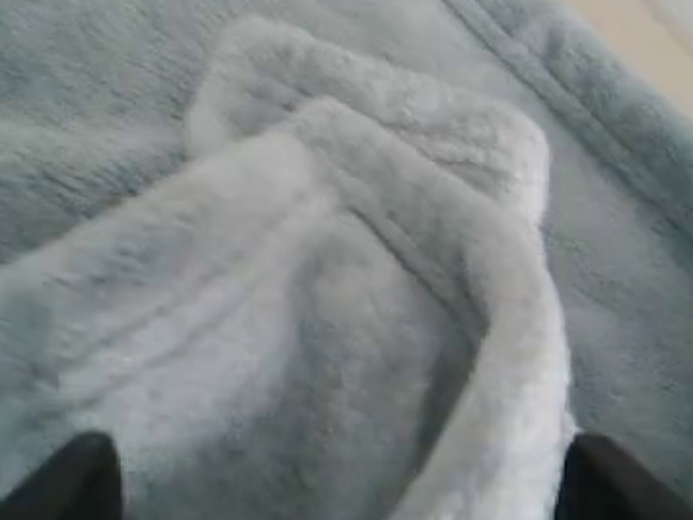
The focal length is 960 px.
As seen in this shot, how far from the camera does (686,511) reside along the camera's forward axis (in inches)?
3.89

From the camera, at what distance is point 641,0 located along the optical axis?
11.66 inches

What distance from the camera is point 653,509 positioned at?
9.8cm

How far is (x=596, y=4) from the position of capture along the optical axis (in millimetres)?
288
